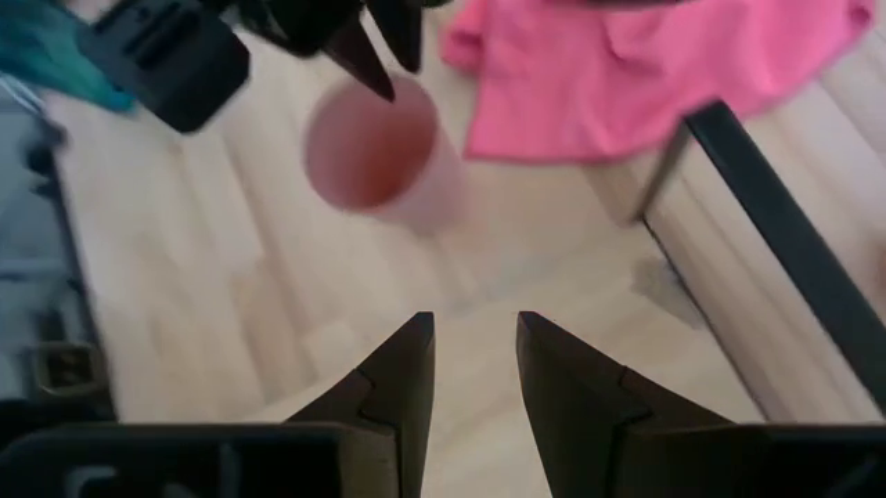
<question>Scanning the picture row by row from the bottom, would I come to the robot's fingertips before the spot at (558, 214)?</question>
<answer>Yes.</answer>
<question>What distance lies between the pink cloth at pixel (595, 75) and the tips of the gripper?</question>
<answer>25.7 cm.</answer>
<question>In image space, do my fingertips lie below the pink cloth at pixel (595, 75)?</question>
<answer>Yes.</answer>
